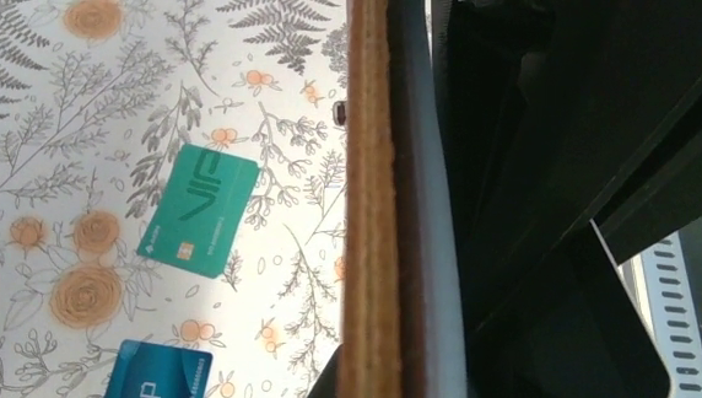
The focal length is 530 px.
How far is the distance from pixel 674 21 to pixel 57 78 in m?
0.410

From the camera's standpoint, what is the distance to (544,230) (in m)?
0.082

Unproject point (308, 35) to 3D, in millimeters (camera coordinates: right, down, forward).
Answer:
(-35, -136, 439)

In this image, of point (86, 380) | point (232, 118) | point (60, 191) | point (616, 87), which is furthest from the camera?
point (232, 118)

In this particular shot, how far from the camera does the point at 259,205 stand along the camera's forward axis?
371 millimetres

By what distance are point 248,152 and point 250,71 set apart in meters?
0.071

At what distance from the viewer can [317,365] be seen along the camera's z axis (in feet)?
1.102

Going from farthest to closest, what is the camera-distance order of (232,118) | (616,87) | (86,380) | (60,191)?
(232,118) > (60,191) > (86,380) > (616,87)

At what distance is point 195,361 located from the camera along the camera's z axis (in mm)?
325

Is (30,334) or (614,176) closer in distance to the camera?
(614,176)

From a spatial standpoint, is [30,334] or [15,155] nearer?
[30,334]

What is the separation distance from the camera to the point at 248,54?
1.376 feet

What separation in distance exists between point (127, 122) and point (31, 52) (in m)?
0.089

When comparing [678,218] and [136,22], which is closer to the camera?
[678,218]

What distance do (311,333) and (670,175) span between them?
289 mm

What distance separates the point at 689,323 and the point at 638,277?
4.9 cm

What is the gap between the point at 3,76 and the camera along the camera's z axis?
0.376 m

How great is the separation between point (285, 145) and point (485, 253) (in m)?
0.318

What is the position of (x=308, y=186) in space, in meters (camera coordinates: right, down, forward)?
(-0.030, -0.009, 0.385)

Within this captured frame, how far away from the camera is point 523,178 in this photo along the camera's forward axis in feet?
0.260

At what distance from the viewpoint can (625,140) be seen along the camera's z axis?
71mm

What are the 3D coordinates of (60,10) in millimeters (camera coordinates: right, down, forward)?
(-219, -143, 406)

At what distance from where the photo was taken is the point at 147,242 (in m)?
0.348
